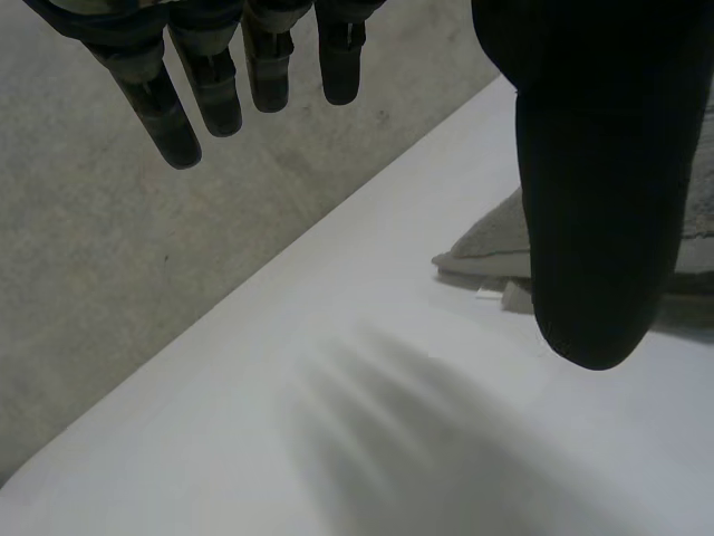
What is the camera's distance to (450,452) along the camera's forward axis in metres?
0.202

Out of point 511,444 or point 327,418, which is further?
point 327,418

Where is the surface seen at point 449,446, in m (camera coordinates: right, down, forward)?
(0.043, 0.082, 0.206)

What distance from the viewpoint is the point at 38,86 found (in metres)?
0.538

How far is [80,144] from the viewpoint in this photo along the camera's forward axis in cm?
56.6

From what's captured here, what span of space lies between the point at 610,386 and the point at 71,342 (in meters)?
0.649

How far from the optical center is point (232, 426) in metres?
0.335

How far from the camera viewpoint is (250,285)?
64.8 centimetres

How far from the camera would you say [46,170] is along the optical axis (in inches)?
21.81

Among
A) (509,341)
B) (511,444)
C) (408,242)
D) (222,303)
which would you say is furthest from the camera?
(222,303)

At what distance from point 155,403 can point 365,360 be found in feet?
0.956

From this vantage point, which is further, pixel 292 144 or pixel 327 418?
pixel 292 144

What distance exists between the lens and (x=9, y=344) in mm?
565

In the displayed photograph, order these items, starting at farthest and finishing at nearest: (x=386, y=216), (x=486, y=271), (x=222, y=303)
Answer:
(x=222, y=303)
(x=386, y=216)
(x=486, y=271)

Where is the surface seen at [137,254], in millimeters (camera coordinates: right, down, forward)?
(-311, -25, 615)

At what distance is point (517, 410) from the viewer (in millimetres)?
200

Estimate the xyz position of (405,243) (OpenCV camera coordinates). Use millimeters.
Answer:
(47, -27, 431)

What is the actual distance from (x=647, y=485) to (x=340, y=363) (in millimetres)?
205

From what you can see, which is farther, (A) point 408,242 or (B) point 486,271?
(A) point 408,242

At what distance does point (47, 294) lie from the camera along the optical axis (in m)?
0.575

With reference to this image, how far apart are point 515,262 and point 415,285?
0.306ft

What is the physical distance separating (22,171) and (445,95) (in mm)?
663

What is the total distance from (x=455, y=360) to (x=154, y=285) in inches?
20.32
